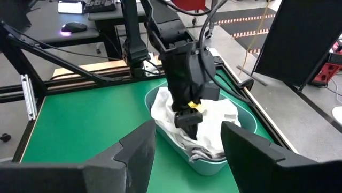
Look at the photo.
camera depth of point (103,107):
62.1 cm
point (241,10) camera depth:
384.4 cm
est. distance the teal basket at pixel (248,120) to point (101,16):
82.1 cm
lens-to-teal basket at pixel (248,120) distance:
42.9 cm
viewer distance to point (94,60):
85.0 cm
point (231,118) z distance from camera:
41.8 cm
